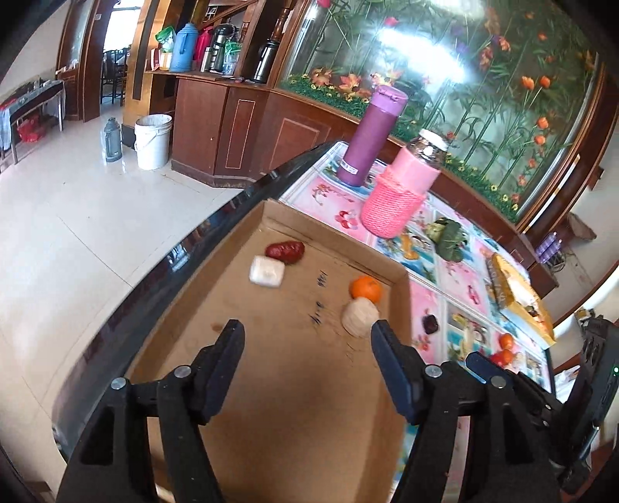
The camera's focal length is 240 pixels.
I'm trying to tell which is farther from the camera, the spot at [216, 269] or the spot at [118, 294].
spot at [118, 294]
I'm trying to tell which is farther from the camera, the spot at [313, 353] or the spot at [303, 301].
spot at [303, 301]
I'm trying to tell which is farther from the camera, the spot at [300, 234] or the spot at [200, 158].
spot at [200, 158]
